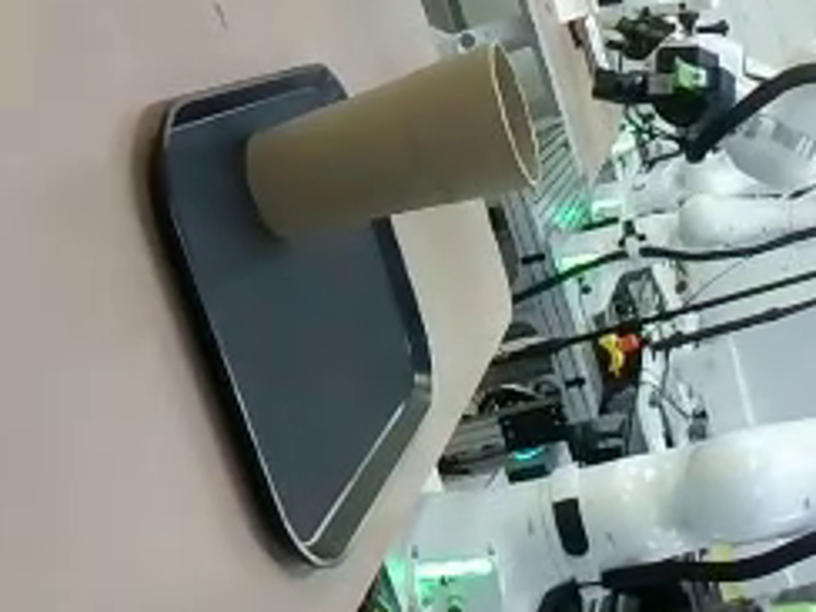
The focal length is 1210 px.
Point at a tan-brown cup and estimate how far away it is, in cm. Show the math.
Position in the image: (443, 132)
Opposite edges: (369, 92), (408, 209)
Size in pixels = √((408 − 369)² + (209 − 92)²) = 123 px
Actual size ≈ 6.9 cm
Depth = focal length × actual size / size in pixels = 1210 × 6.9 / 123 = 67.9 cm
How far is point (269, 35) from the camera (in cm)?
84.4
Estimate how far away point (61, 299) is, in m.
0.486
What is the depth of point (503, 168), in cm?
65.8
